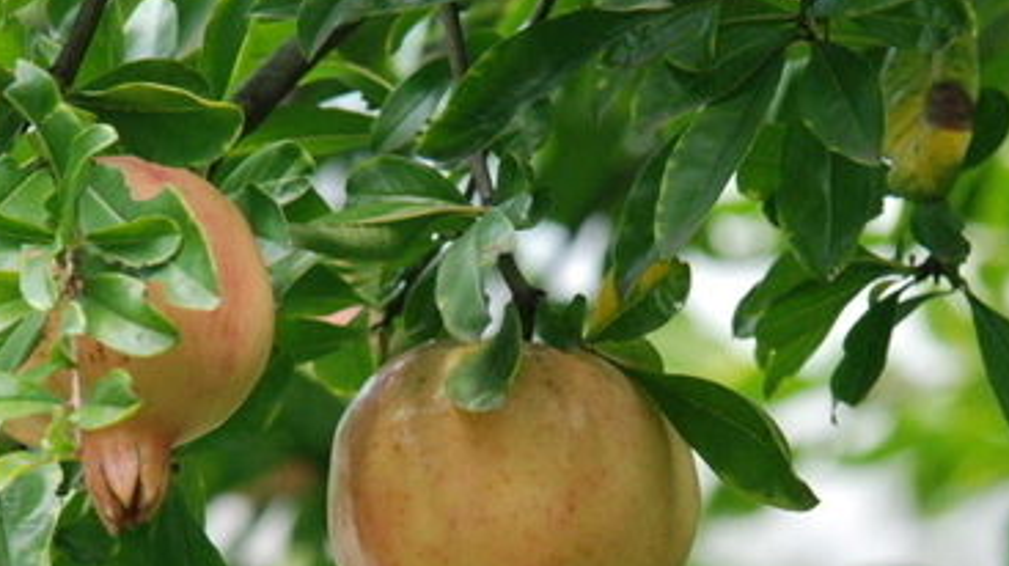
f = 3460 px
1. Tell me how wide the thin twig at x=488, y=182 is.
5 mm, roughly.
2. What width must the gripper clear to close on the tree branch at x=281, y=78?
My estimate is 10 mm.
